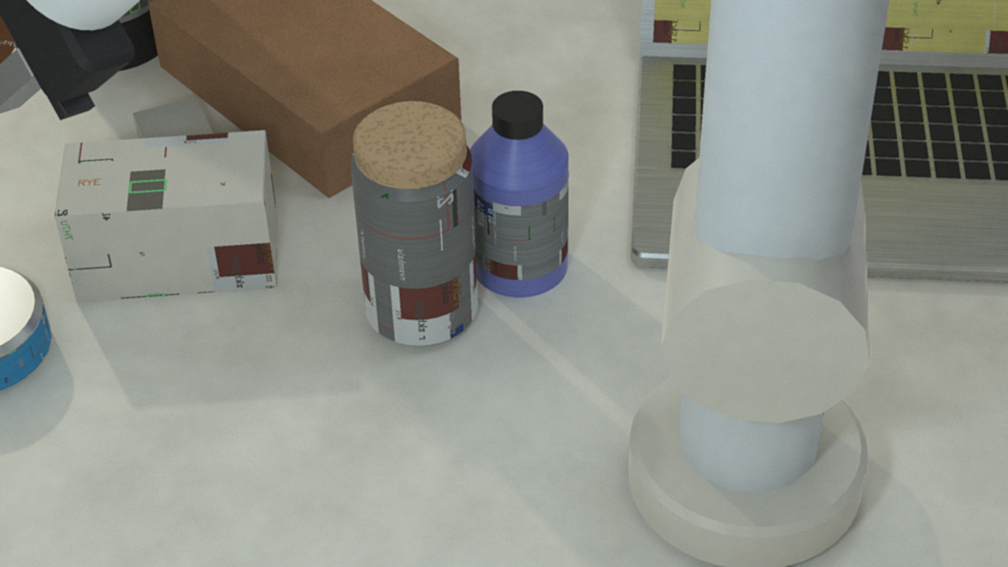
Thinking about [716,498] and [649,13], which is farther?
[649,13]

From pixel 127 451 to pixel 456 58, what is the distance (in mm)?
350

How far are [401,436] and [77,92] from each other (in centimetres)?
31.4

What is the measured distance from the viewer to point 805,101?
2.535 feet

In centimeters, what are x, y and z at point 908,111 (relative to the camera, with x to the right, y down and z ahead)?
(27.3, -11.6, 121.8)

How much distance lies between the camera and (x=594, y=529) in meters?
0.983

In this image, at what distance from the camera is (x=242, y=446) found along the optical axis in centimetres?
103.1

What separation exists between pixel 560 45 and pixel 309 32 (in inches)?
7.44

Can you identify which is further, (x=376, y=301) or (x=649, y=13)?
(x=649, y=13)

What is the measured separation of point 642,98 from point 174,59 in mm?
328

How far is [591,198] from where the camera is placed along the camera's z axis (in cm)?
118.0

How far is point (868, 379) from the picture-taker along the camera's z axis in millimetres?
1059

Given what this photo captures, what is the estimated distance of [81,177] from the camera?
1.092 metres

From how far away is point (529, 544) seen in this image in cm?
97.6

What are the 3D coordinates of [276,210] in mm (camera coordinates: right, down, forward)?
(-147, -47, 1163)

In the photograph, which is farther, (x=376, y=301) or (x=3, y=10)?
(x=376, y=301)

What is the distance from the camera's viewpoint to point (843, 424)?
38.89 inches
